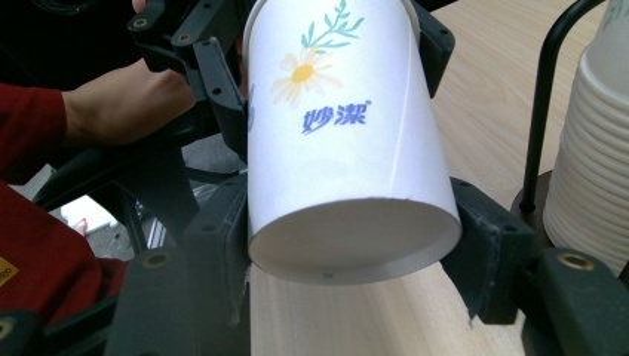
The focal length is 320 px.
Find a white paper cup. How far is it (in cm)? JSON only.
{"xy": [355, 223], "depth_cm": 6.4}
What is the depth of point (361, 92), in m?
0.065
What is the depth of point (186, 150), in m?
1.701
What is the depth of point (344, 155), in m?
0.059
